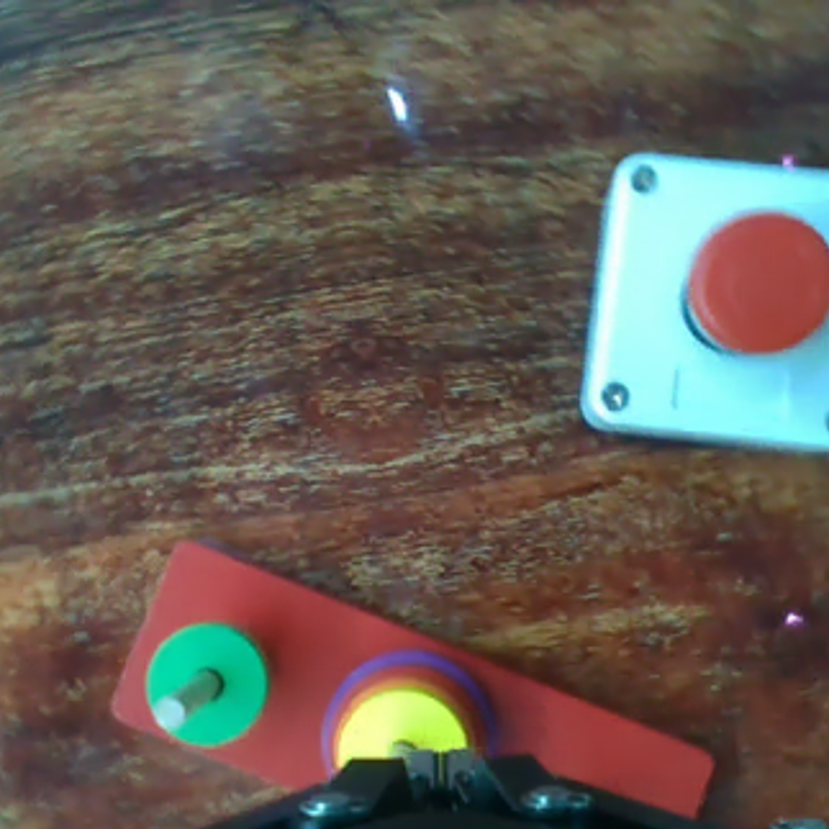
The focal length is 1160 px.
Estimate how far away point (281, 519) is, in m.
0.36
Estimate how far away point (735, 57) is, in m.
0.36
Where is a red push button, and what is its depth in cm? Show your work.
Location: (737, 304)
Edge pixels: (763, 214), (763, 352)
Apparent size = 352 - 214 = 138 px
Physical size ≈ 3.2 cm
Distance = focal length · physical size / apparent size = 1160 · 3.2 / 138 = 26.9 cm
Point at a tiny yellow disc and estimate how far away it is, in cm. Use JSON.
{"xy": [381, 725], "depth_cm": 32.2}
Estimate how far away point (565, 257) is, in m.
0.36
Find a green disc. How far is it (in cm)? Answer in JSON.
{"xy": [204, 686], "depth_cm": 31.2}
